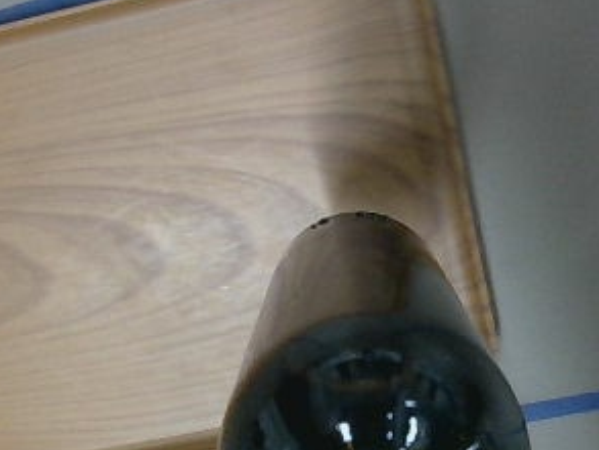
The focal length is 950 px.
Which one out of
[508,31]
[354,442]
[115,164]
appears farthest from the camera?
[115,164]

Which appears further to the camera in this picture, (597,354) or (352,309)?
(597,354)

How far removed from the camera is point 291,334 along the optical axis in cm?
22.0

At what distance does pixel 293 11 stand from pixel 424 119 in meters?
0.075

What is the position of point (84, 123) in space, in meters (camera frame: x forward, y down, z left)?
(0.444, -0.046, 0.099)

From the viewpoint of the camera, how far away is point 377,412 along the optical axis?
19.3 cm

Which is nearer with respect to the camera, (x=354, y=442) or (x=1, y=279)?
(x=354, y=442)

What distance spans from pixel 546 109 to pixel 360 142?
8.4cm

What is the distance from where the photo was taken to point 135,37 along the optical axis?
1.418ft

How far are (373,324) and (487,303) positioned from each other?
24.4 cm

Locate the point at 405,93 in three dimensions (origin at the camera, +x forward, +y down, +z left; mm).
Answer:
(427, -59, -47)

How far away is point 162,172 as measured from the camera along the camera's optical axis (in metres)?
0.446

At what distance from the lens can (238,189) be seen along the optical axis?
1.459 feet

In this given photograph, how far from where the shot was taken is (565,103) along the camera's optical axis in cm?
42.5

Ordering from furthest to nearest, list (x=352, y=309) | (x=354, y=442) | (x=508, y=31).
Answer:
(x=508, y=31)
(x=352, y=309)
(x=354, y=442)

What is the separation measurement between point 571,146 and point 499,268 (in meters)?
0.065

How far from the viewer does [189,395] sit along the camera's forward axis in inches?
18.61

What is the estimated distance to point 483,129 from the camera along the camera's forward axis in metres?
0.431

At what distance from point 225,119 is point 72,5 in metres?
0.084

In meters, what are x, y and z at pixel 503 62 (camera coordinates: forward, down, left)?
(0.423, -0.071, -0.090)

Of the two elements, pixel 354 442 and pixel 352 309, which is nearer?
pixel 354 442

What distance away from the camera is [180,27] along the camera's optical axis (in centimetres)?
42.9

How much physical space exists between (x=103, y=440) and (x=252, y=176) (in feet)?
0.526
